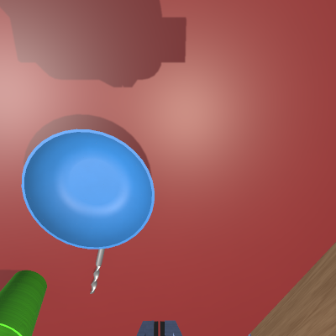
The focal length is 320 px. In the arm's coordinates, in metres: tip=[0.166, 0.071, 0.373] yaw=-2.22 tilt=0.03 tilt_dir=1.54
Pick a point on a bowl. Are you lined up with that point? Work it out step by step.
Bowl: at (87, 189)
Where the gripper would land: (162, 139)
Error right in the picture ≈ -0.095 m
Error up in the picture ≈ -0.063 m
Picture right, in the arm's axes = (cos(yaw), sin(yaw)) = (cos(-2.22), sin(-2.22)) = (-0.605, -0.797)
Picture up, in the arm's axes = (-sin(yaw), cos(yaw)) = (0.797, -0.605)
Move = error right · picture right + error up · picture up = -0.095 · (-0.605, -0.797) + (-0.063) · (0.797, -0.605) = (0.007, 0.114) m
Target = tip + move = (0.166, 0.071) + (0.007, 0.114) = (0.173, 0.185) m
Length of the move = √(0.007² + 0.114²) = 0.114 m
Lined up (within 0.02 m)? 0.114 ≥ 0.02, so no
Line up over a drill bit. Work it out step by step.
Drill bit: at (97, 271)
Where the gripper would land: (162, 139)
Error right in the picture ≈ -0.095 m
Error up in the picture ≈ -0.189 m
Picture right, in the arm's axes = (cos(yaw), sin(yaw)) = (cos(-2.22), sin(-2.22)) = (-0.605, -0.797)
Picture up, in the arm's axes = (-sin(yaw), cos(yaw)) = (0.797, -0.605)
Move = error right · picture right + error up · picture up = -0.095 · (-0.605, -0.797) + (-0.189) · (0.797, -0.605) = (-0.093, 0.190) m
Target = tip + move = (0.166, 0.071) + (-0.093, 0.190) = (0.073, 0.261) m
Length of the move = √((-0.093)² + 0.190²) = 0.212 m
Already lined up (within 0.02 m)? 0.212 ≥ 0.02, so no
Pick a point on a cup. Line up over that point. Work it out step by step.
Cup: at (11, 314)
Where the gripper would land: (162, 139)
Error right in the picture ≈ -0.184 m
Error up in the picture ≈ -0.191 m
Picture right, in the arm's axes = (cos(yaw), sin(yaw)) = (cos(-2.22), sin(-2.22)) = (-0.605, -0.797)
Picture up, in the arm's axes = (-sin(yaw), cos(yaw)) = (0.797, -0.605)
Move = error right · picture right + error up · picture up = -0.184 · (-0.605, -0.797) + (-0.191) · (0.797, -0.605) = (-0.041, 0.262) m
Target = tip + move = (0.166, 0.071) + (-0.041, 0.262) = (0.125, 0.333) m
Length of the move = √((-0.041)² + 0.262²) = 0.265 m
Already lined up (within 0.02 m)? 0.265 ≥ 0.02, so no
